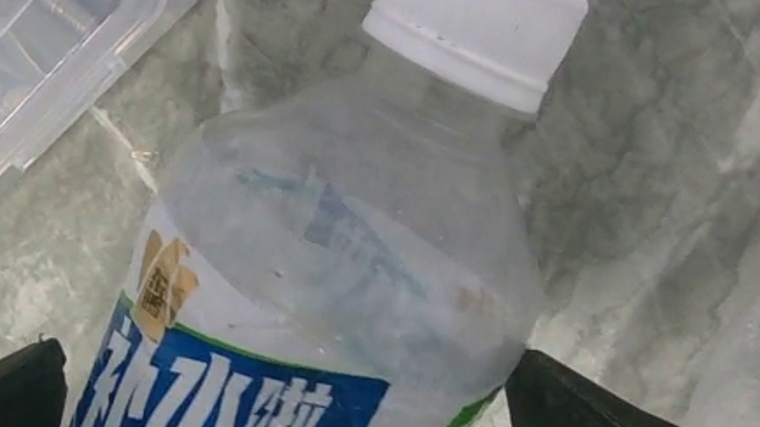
1. Sweeping a ruler's edge top-to-bottom across the picture, which object does it meet first, the small round cap @ x=475, y=16 or the bottle @ x=326, y=314?
The small round cap
2. If the small round cap @ x=475, y=16 were pushed straight toward the bottle @ x=326, y=314, which way would it move from the camera's view, left or right?
Left
3. To carry the bottle @ x=326, y=314 over to the small round cap @ x=475, y=16, should the arm head toward the left side of the frame?
No
